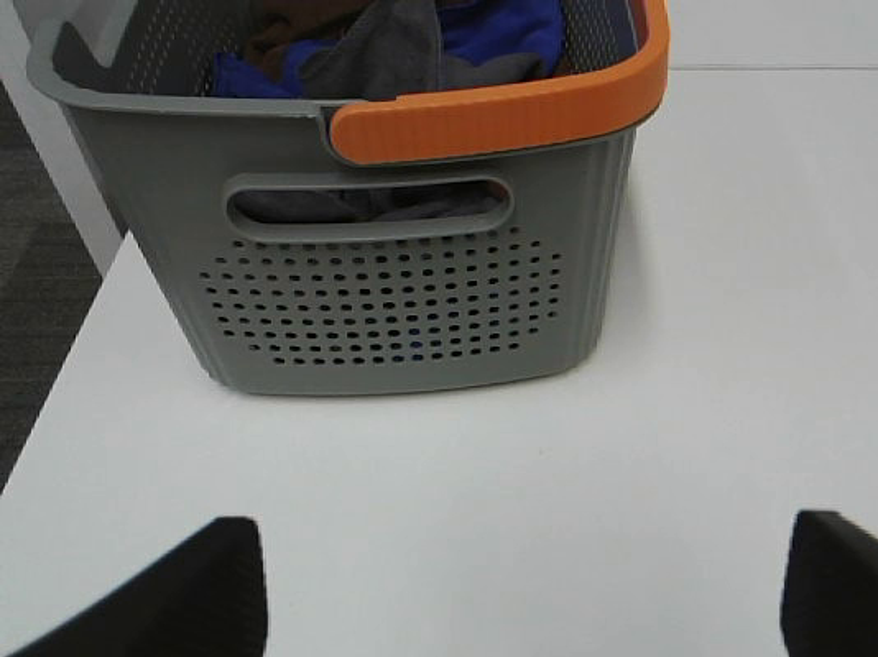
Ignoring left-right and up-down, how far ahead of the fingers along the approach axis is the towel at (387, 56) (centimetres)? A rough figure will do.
38
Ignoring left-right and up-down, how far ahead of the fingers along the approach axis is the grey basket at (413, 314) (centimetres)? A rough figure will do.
28
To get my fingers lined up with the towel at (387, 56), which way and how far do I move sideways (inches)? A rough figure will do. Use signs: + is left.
3
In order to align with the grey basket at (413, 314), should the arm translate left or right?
left
